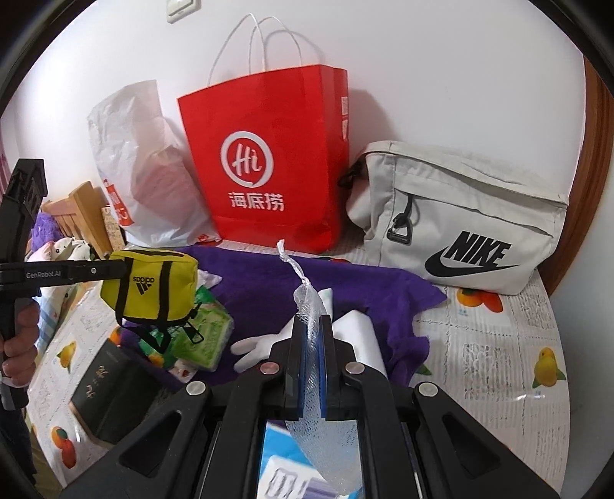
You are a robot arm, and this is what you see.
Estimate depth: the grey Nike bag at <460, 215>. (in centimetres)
24.1 centimetres

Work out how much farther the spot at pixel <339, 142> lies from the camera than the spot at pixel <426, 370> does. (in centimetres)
6.8 centimetres

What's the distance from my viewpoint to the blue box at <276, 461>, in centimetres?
12.4 centimetres

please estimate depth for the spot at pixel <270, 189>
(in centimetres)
31.5 centimetres

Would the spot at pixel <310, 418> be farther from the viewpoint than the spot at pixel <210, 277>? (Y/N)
N

